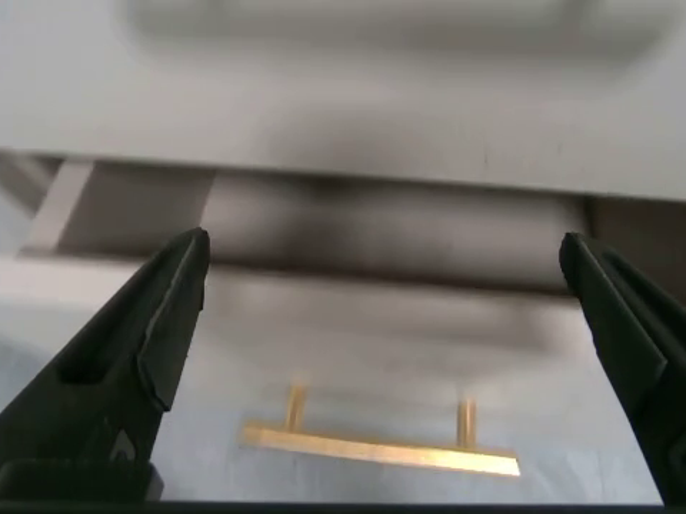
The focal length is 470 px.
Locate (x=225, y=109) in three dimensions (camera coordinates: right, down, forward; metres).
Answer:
(-0.046, -0.058, 0.183)

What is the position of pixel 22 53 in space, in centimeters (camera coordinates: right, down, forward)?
(-11.6, -7.4, 17.0)

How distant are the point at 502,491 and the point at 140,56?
2.189 ft

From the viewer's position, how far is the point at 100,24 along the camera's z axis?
0.511 ft

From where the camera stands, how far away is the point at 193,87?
0.563ft

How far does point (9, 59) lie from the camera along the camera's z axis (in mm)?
173

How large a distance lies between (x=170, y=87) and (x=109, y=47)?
23mm

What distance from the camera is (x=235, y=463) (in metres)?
0.66

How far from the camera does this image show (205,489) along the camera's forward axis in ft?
2.19

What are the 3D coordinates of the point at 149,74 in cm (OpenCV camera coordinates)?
(-6.9, -6.5, 16.8)

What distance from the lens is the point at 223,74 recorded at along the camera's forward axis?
0.17 m

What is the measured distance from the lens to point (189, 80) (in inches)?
6.65

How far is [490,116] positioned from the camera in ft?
0.56

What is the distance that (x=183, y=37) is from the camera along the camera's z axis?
0.15m
